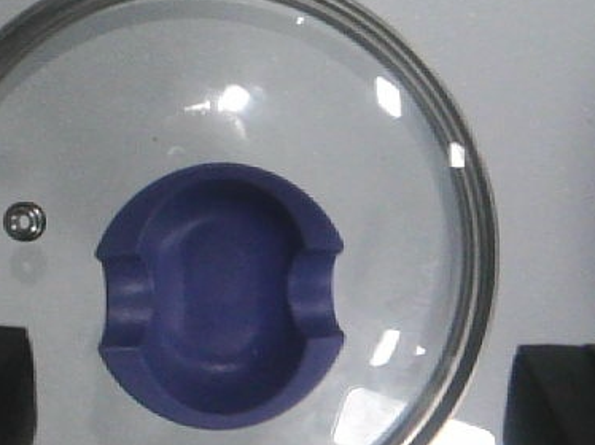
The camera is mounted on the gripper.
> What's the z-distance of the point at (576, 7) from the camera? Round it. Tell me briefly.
The depth is 25 cm.
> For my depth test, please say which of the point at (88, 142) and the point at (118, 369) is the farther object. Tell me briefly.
The point at (88, 142) is further away.
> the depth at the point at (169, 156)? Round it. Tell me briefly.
23 cm, roughly.
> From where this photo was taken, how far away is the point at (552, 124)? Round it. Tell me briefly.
Maybe 25 cm.
